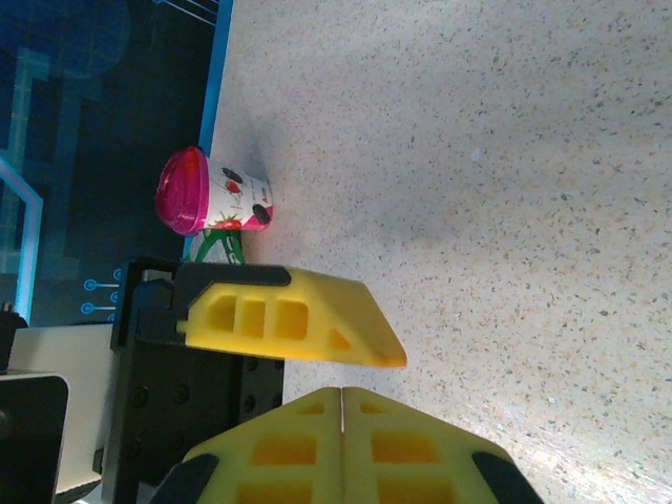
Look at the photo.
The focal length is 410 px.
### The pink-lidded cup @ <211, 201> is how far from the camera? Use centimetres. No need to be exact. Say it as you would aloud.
forty-three centimetres

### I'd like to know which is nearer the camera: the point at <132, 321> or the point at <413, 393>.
the point at <132, 321>

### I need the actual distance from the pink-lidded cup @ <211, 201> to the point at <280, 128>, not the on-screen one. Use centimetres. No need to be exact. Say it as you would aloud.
thirteen centimetres

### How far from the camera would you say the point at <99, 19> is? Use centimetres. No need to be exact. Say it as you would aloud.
fifty-eight centimetres

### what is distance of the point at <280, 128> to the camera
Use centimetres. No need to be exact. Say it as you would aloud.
fifty centimetres

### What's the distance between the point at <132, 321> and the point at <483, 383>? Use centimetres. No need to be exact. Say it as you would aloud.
twenty-four centimetres

